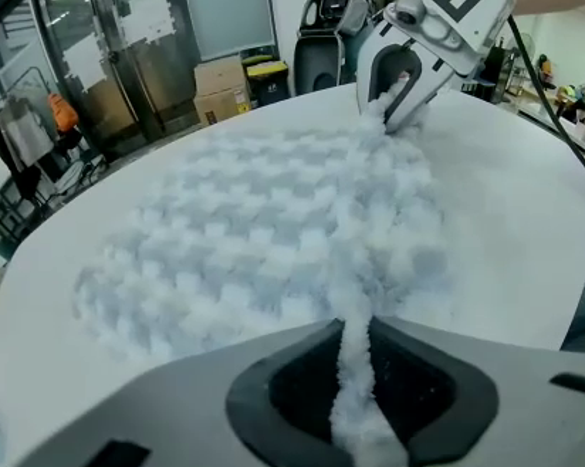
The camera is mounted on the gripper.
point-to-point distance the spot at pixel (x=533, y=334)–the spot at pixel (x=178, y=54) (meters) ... 3.22
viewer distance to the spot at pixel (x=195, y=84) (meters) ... 2.28
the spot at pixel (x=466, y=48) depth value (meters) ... 0.11
